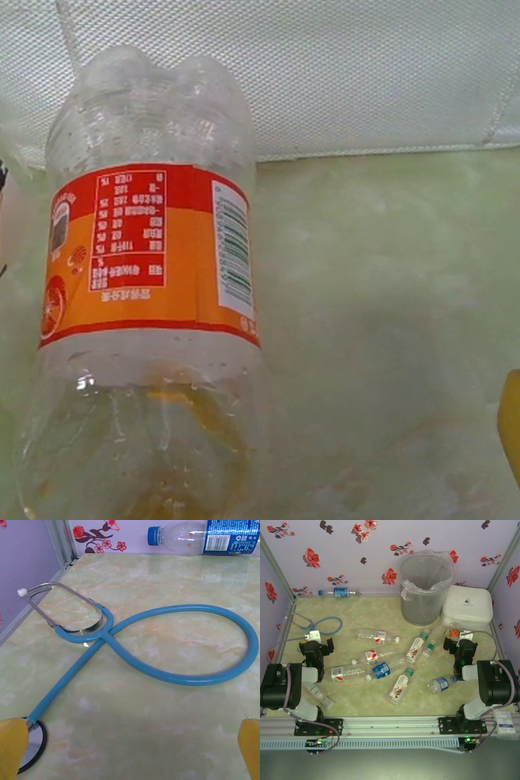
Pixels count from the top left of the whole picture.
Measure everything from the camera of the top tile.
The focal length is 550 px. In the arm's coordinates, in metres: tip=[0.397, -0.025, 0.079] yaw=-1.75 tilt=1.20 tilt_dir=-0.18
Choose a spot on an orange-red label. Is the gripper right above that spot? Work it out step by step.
Orange-red label: pixel (149, 258)
Spot straight below the gripper: (230, 497)
Gap right in the image ~ -0.016 m
Gap up in the image ~ 0.035 m
Image right, in the arm's axes = (cos(yaw), sin(yaw)) = (cos(-1.75), sin(-1.75)) = (-0.178, -0.984)
Image up, in the arm's axes = (-sin(yaw), cos(yaw)) = (0.984, -0.178)
Move = gap right * image right + gap up * image up = -0.016 * (-0.178, -0.984) + 0.035 * (0.984, -0.178) = (0.037, 0.010) m
New position = tip + move = (0.397, -0.025) + (0.037, 0.010) = (0.434, -0.015) m
Length of the move = sqrt(0.037**2 + 0.010**2) = 0.038 m
Lined up (within 0.02 m)? 0.038 >= 0.02, so no
